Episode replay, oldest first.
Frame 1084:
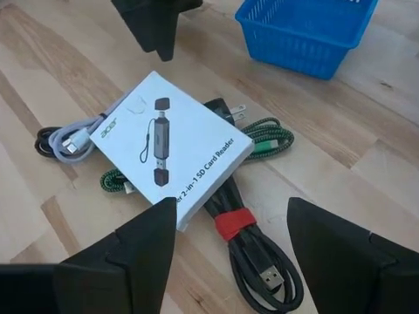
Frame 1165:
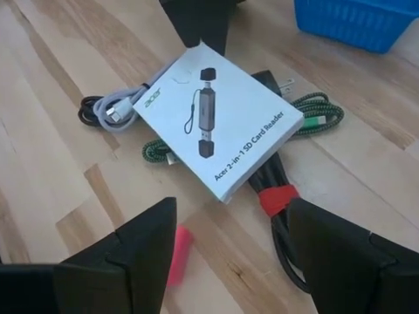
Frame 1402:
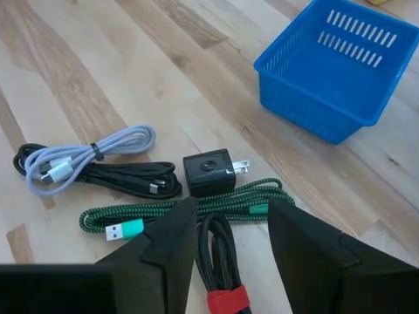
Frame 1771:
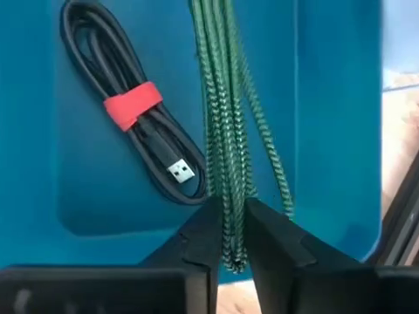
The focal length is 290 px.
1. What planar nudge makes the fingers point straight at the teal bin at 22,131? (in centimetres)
Left 9.2 cm / up 2.3 cm
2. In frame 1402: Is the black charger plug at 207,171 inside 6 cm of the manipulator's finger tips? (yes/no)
No
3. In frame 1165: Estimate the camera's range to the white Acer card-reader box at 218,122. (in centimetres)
About 21.5 cm
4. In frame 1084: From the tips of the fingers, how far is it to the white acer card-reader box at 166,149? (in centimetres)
About 12.3 cm
